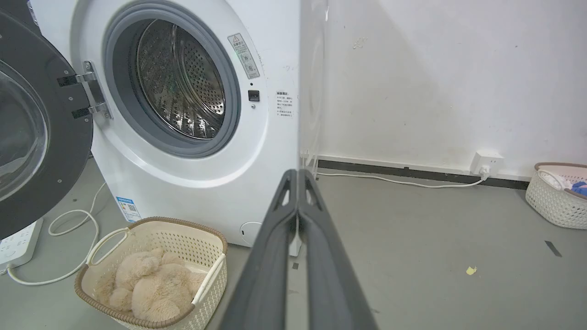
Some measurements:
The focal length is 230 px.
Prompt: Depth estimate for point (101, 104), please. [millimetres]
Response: 545

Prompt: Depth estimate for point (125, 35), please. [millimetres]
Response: 466

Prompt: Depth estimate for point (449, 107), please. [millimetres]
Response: 848

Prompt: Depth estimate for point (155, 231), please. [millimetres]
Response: 624

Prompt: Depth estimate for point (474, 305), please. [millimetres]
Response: 546

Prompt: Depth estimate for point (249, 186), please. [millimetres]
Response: 550

